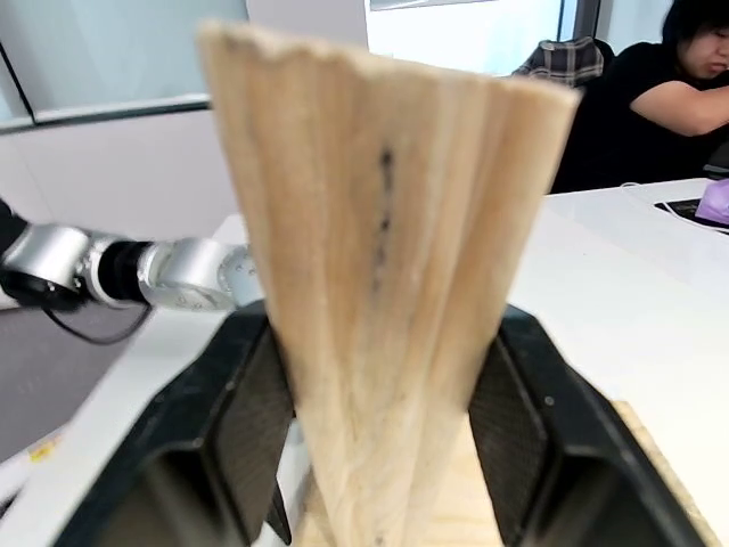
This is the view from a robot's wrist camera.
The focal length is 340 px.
closer to camera (the spot at (58,276) vs the spot at (596,403)) ... The spot at (596,403).
the spot at (209,283) distance from viewpoint ... 28.0 cm.
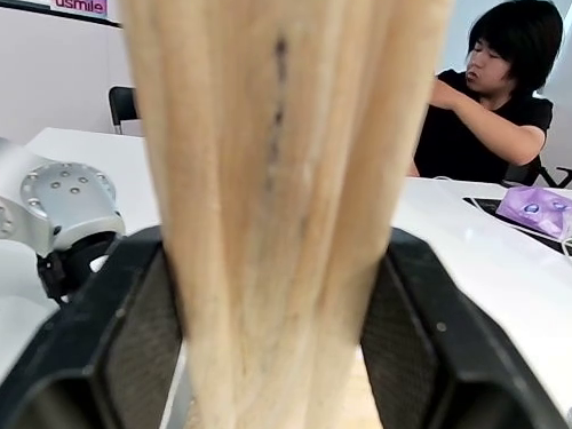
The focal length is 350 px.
closer to camera (the spot at (493,241) vs the spot at (416,249)) ... The spot at (416,249).
the spot at (328,293) distance from viewpoint ... 7.1 cm.
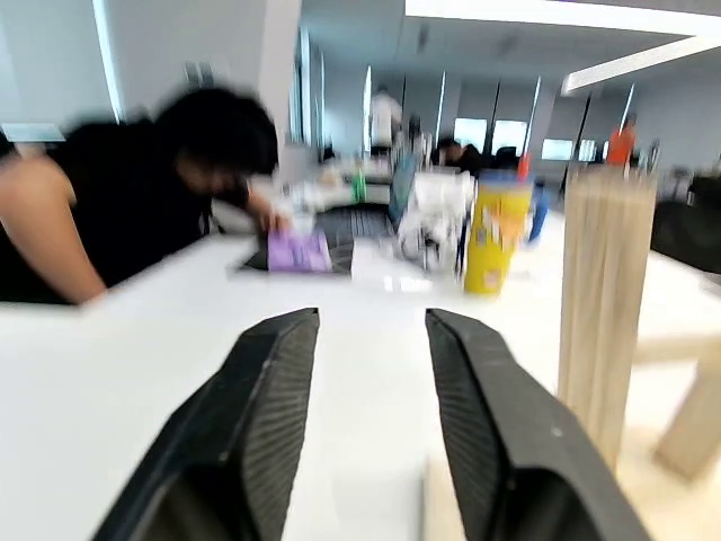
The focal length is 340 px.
closer to camera (the spot at (620,241) vs the spot at (38,218)) ... The spot at (620,241).
the spot at (601,379) distance from viewpoint ... 18.2 cm.
